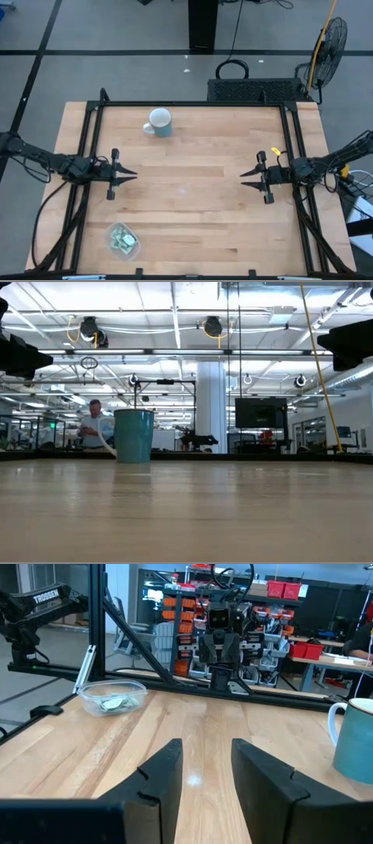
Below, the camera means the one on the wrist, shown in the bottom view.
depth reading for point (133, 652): 127.7 inches.
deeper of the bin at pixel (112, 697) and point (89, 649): Point (89, 649).
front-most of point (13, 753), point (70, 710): Point (13, 753).
